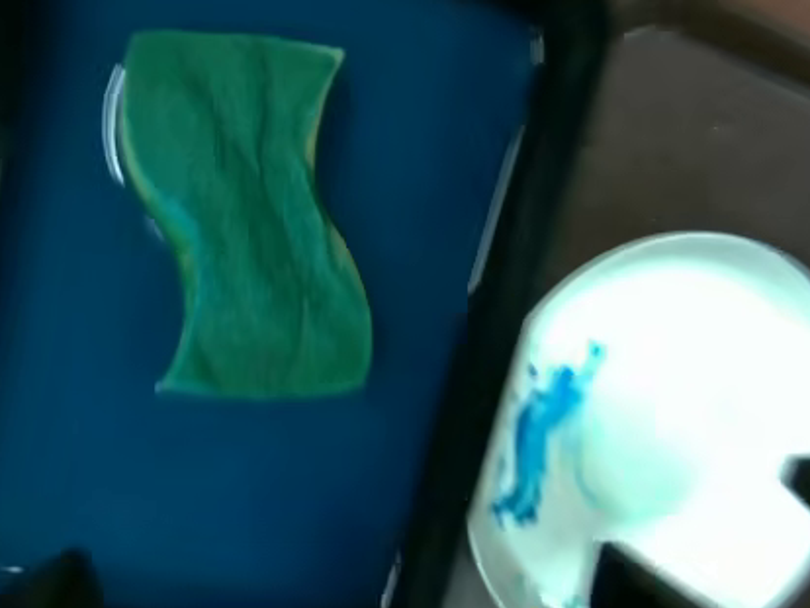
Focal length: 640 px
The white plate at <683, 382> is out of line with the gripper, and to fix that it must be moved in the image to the left.
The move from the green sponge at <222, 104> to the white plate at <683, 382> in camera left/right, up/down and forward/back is 18.4 centimeters right, 8.7 centimeters down and 8.4 centimeters forward.
